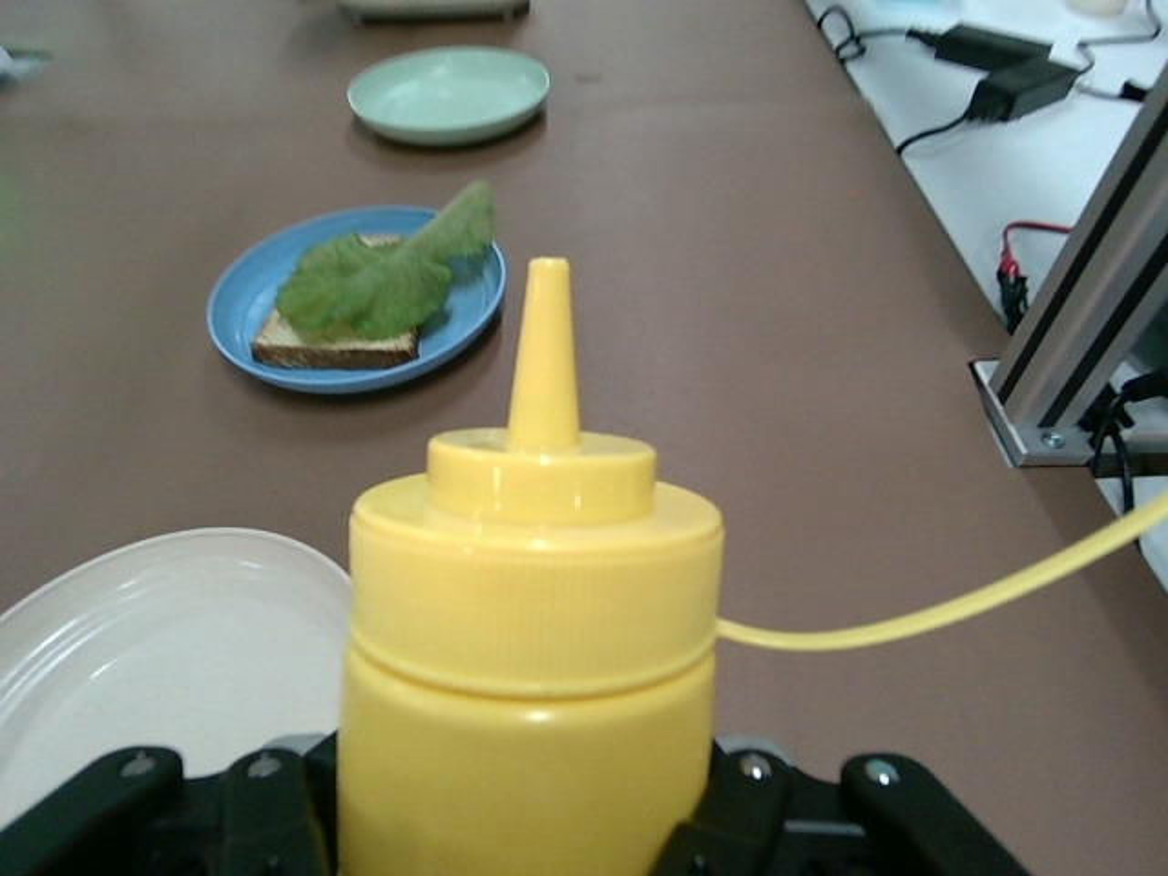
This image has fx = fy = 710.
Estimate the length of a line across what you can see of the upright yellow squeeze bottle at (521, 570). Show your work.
Actual size ≈ 5.7 cm
Edges: (350, 561), (720, 581)
Size in pixels = sqrt((720 - 350)^2 + (581 - 561)^2) = 371 px
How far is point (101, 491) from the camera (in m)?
0.39
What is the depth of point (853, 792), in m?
0.10
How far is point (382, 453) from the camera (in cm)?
40.9
